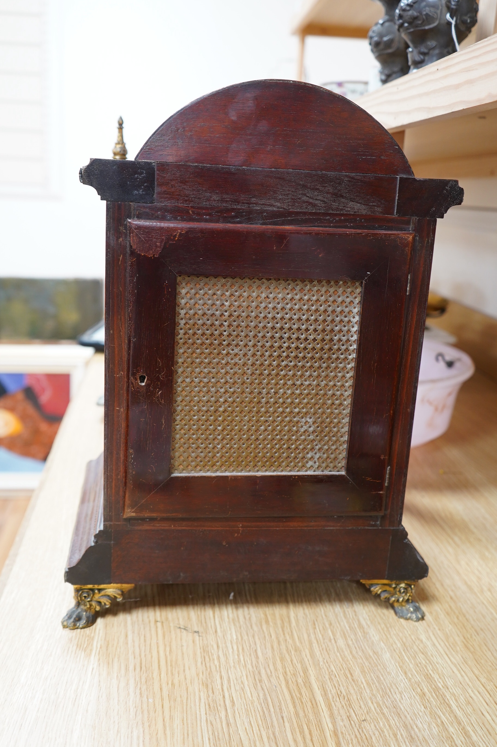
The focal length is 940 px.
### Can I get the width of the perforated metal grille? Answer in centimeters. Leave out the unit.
13.7

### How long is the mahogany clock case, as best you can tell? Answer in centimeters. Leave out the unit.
36.9

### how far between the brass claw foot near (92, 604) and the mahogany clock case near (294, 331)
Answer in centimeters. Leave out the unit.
25.7

